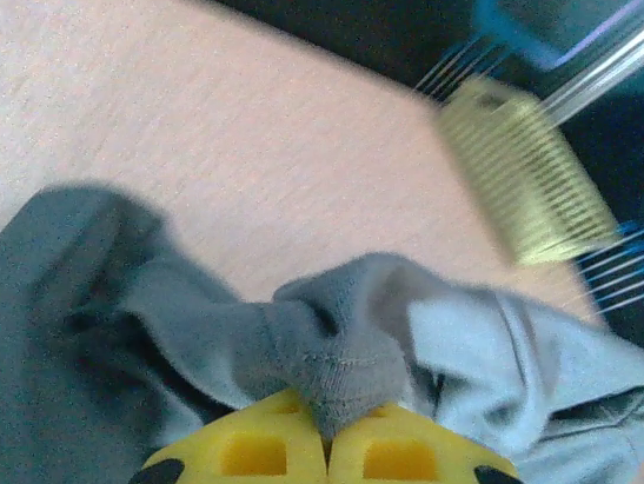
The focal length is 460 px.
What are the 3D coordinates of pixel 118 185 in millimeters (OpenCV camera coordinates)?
(-156, -43, 350)

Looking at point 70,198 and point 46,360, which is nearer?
point 46,360

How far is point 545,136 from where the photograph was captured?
0.786 m

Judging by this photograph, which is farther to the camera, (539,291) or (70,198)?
(539,291)

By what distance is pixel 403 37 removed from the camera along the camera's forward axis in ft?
2.157

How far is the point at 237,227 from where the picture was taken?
39.6 cm

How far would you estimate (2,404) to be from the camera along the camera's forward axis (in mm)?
206

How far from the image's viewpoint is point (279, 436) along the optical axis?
0.233 feet

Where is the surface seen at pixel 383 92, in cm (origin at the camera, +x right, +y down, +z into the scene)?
(9.1, -22.2, 68.0)

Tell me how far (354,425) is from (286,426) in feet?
0.036

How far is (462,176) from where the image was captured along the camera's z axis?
69.2 cm

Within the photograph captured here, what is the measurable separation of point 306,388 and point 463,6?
2.257 feet

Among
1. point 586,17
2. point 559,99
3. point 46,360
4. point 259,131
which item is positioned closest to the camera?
point 46,360

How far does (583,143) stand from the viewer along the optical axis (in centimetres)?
81.5

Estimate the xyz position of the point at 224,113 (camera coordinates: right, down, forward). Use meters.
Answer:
(-0.098, -0.129, 0.460)

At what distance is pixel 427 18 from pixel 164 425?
62.0cm

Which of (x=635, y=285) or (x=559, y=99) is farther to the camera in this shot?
(x=559, y=99)

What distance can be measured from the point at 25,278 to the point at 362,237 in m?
0.319

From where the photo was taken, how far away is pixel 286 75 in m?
0.557

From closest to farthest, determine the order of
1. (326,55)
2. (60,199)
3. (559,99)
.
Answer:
(60,199) → (326,55) → (559,99)

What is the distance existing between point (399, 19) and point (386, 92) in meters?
0.101

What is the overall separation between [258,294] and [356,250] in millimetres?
135

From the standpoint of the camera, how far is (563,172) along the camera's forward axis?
30.17 inches
